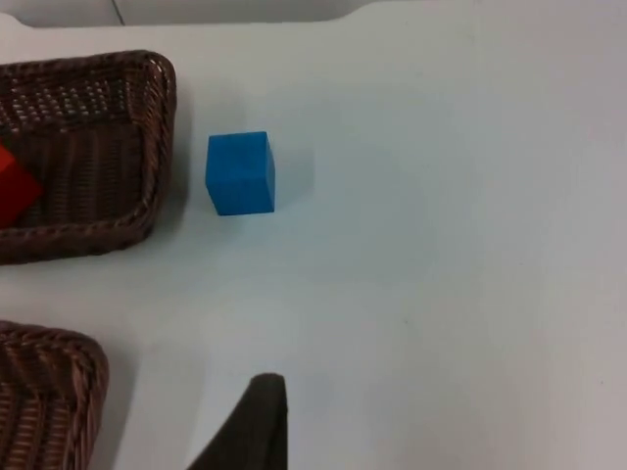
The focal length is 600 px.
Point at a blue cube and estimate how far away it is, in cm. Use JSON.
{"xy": [240, 164], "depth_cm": 48.0}
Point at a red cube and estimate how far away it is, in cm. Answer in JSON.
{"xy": [21, 190], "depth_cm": 50.0}
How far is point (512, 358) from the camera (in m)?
0.429
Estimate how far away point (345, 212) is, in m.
0.507
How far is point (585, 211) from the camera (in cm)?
48.8
